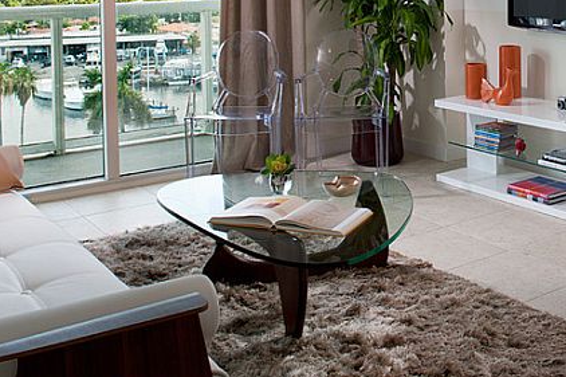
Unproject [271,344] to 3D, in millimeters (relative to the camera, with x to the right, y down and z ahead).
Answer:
(-32, 510, 2982)

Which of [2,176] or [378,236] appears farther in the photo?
[2,176]

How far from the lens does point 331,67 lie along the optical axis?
591cm

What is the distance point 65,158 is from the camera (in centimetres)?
530

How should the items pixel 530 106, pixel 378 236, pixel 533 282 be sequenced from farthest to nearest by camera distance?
1. pixel 530 106
2. pixel 533 282
3. pixel 378 236

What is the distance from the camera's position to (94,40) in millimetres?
5238

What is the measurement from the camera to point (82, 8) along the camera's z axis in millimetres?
5167

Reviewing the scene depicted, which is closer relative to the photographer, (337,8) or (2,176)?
(2,176)

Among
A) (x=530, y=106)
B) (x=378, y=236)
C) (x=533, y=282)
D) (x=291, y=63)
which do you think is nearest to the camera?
(x=378, y=236)

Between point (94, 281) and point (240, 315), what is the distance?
724mm

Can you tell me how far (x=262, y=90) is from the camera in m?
5.39

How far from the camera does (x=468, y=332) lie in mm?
2968

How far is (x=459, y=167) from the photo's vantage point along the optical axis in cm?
552

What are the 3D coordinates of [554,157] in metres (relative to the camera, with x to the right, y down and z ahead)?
(1.44, -0.16, 4.57)

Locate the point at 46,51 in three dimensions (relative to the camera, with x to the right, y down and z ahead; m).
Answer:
(-1.30, -0.77, 5.12)

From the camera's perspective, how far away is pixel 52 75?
517cm

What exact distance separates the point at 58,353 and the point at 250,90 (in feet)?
12.0

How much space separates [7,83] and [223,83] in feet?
3.87

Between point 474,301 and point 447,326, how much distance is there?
0.26 m

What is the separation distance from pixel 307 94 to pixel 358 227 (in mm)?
3113

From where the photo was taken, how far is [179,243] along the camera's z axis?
416cm

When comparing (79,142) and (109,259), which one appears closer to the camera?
(109,259)

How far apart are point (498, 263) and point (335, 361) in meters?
1.20
